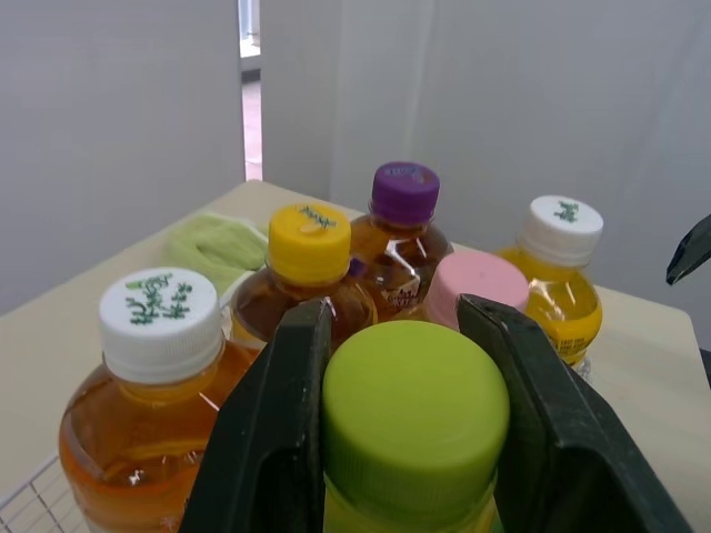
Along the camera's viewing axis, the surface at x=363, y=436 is 6.3 centimetres out.
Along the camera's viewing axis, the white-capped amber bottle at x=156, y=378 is 11.3 centimetres out.
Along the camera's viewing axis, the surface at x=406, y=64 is 89.9 centimetres out.
